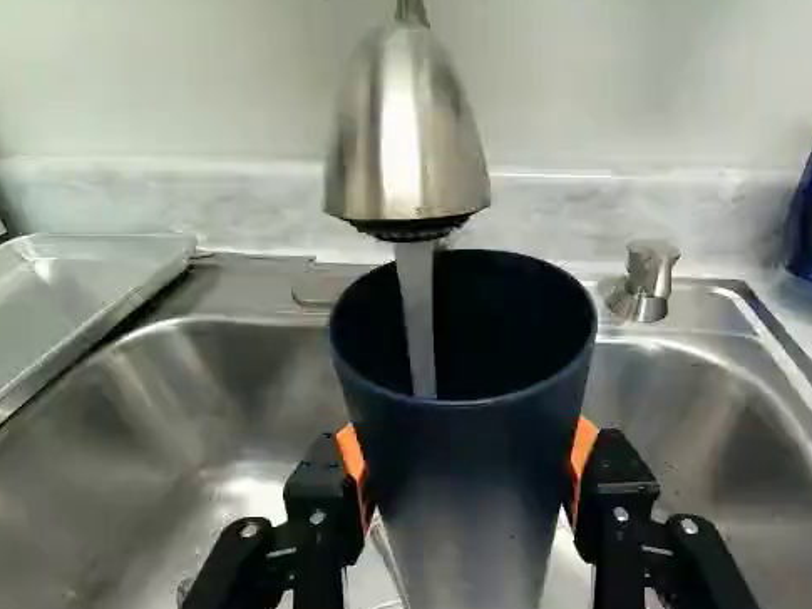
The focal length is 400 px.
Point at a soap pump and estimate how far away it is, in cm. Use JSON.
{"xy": [647, 281], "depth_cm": 33.1}
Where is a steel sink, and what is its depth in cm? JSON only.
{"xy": [233, 412], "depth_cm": 40.7}
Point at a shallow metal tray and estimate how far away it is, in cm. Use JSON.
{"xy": [41, 327], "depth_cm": 35.3}
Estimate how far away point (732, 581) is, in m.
0.102
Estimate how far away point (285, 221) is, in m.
0.430
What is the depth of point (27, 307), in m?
0.385
